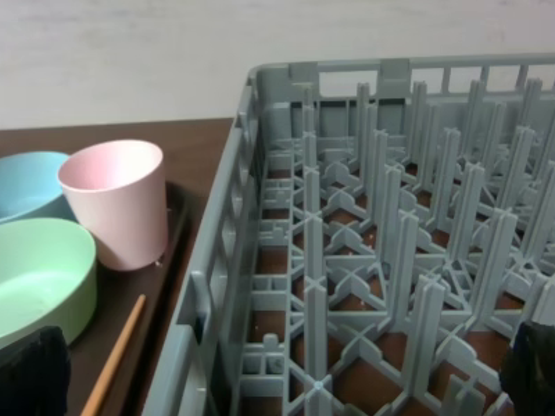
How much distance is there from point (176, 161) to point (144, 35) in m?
0.173

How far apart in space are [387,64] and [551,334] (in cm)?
41.1

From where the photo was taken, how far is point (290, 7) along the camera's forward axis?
1.750 feet

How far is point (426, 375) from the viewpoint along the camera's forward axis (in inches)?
9.51

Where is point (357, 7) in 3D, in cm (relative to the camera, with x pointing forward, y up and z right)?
(53.2, 24.0, 9.6)

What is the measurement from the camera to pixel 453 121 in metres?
0.453

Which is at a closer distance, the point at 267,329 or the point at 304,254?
the point at 267,329

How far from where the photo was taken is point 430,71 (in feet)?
1.589

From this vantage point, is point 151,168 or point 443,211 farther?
point 443,211

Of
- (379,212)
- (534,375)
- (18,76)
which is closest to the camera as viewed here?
(534,375)

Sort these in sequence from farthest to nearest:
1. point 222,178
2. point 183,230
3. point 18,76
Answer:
point 18,76 → point 183,230 → point 222,178

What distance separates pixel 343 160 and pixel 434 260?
0.563 ft

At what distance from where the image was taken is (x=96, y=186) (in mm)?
355

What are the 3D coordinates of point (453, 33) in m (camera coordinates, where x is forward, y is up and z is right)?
(0.547, 0.214, 0.216)

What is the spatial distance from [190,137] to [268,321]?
0.327m

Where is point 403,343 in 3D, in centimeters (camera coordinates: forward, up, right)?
(28.3, -8.5, 7.9)

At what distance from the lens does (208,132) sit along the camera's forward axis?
1.892 feet

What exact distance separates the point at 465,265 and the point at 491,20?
0.367m

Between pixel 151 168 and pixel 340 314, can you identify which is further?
pixel 151 168

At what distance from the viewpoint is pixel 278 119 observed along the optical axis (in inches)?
19.13

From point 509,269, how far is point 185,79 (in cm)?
44.5

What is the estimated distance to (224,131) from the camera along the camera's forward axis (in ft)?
1.897

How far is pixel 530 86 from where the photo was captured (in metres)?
0.408
